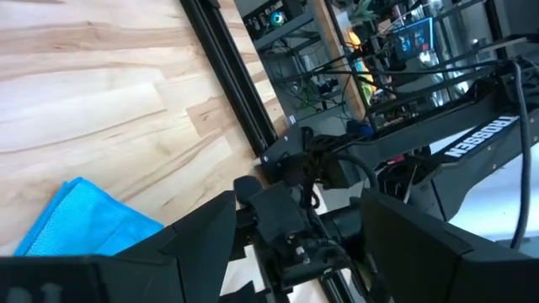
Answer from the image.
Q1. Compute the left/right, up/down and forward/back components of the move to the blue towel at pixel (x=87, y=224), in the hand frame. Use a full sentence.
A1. Expressed in the hand's own frame, the displacement to the blue towel at pixel (x=87, y=224) is 165 millimeters left, 76 millimeters down and 95 millimeters forward.

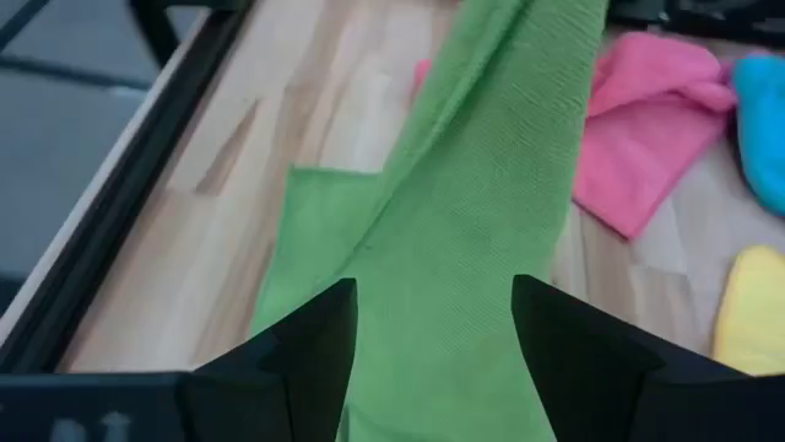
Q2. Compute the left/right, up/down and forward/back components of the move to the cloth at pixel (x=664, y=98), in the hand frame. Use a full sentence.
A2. Expressed in the hand's own frame, the displacement to the cloth at pixel (x=664, y=98) is 235 millimeters right, 41 millimeters up and 283 millimeters forward.

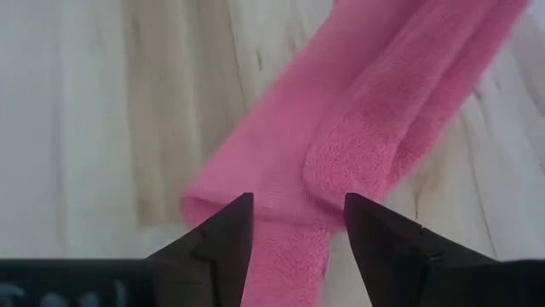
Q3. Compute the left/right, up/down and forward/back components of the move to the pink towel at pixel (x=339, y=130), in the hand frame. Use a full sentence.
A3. Expressed in the hand's own frame, the displacement to the pink towel is 30 millimeters right, 10 millimeters up and 69 millimeters forward.

